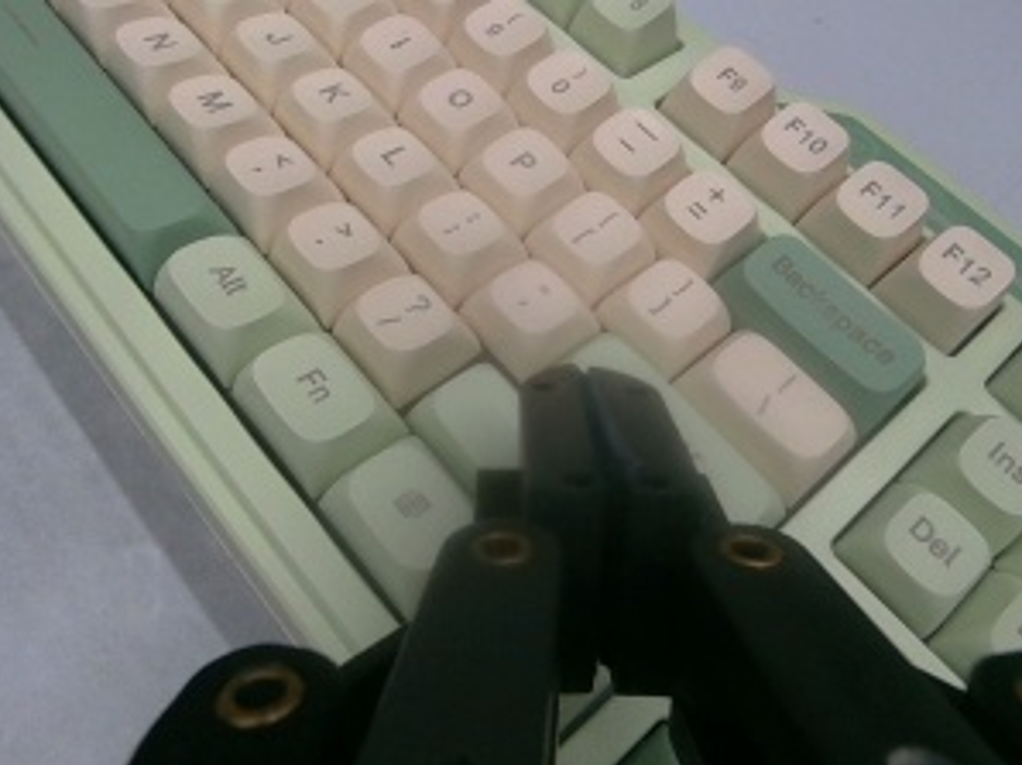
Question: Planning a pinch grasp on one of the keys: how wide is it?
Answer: about 1.6 centimetres

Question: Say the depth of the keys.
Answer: about 13.0 centimetres

